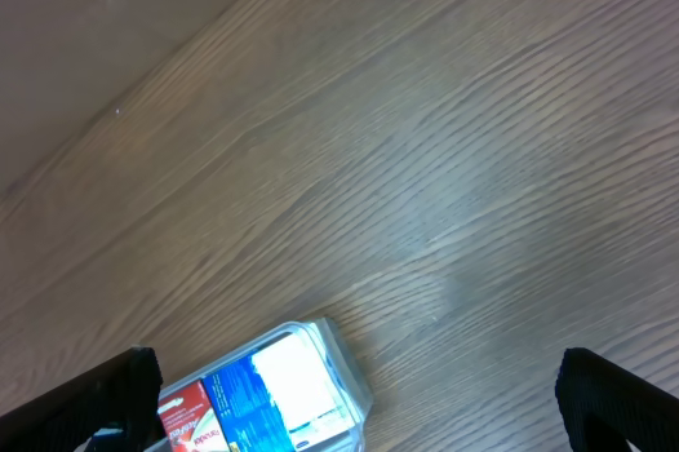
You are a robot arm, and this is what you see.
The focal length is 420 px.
The end effector points straight at the container at (285, 388) after shifting 7 cm to the left and 27 cm down.
Projected onto the approach axis, the distance from the fingertips to the container at (285, 388) comes to 25 cm.
